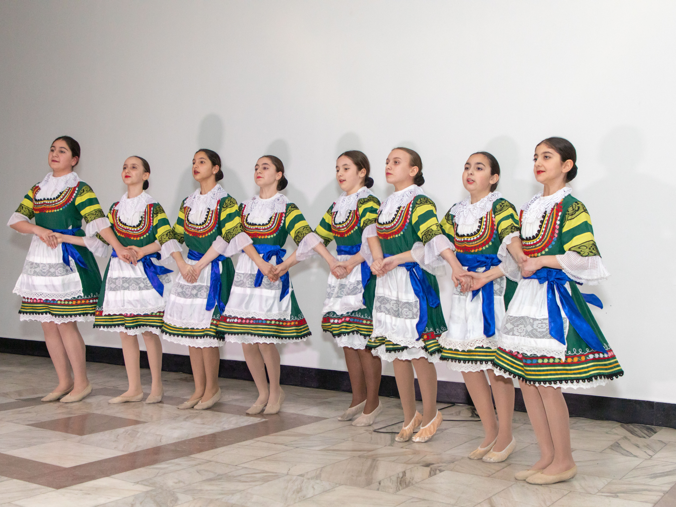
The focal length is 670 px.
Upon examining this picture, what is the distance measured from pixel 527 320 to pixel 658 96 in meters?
1.82

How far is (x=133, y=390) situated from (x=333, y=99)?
2363 mm

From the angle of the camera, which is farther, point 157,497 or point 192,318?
point 192,318

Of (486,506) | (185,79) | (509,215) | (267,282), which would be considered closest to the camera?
(486,506)

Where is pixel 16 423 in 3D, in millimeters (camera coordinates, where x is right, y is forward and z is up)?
(-1736, 3629, -921)

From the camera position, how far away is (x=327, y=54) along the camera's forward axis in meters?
4.75

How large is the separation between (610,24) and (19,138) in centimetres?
516

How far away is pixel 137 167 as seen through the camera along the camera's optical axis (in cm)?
414

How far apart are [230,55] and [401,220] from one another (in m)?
2.58

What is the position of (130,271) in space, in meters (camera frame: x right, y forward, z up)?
(-1.26, 4.10, -0.11)

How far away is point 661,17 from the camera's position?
3686mm

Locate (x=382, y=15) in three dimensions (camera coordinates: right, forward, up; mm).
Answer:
(300, 4530, 1600)

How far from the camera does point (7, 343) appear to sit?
630 cm

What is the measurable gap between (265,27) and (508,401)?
131 inches

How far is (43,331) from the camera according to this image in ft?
16.6

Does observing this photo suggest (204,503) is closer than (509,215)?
Yes

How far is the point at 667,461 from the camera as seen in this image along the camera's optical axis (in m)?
3.04

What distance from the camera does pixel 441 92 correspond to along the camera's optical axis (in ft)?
14.2

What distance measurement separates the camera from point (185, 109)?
540 centimetres

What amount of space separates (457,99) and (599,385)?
1910 millimetres

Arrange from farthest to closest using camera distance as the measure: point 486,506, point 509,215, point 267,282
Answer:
point 267,282
point 509,215
point 486,506

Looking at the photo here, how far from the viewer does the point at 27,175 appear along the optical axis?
622 cm

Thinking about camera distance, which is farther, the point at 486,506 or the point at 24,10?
the point at 24,10
